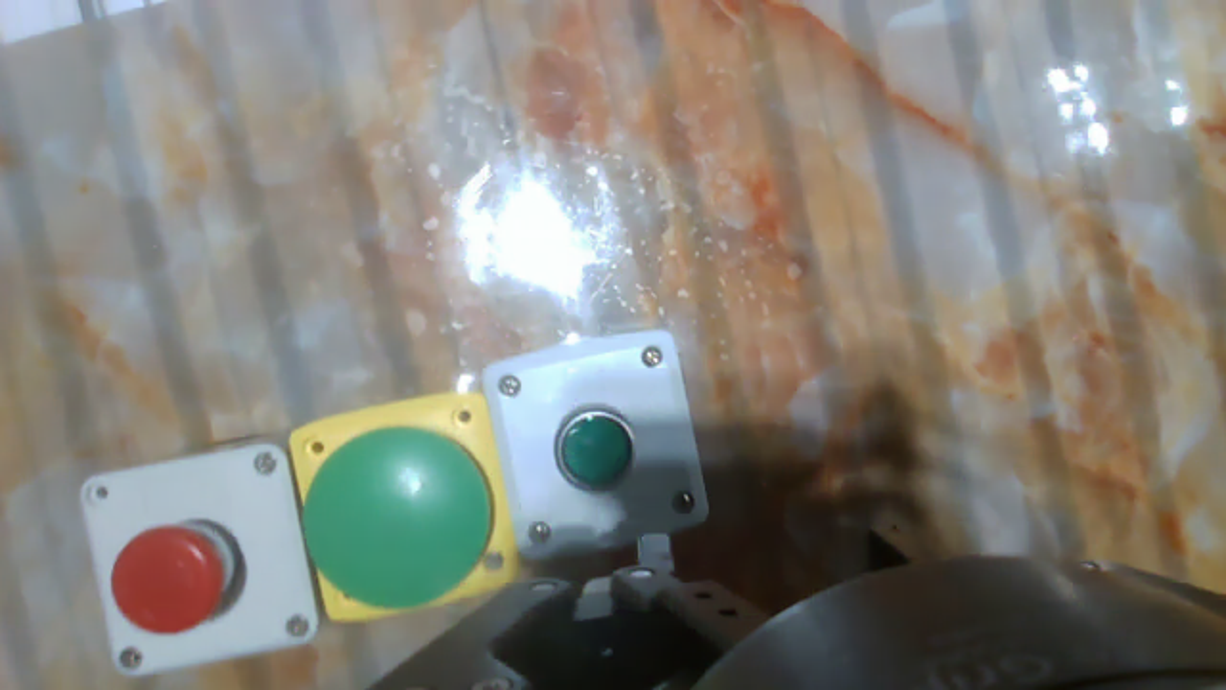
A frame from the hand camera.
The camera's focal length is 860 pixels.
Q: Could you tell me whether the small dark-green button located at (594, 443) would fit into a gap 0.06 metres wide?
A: Yep
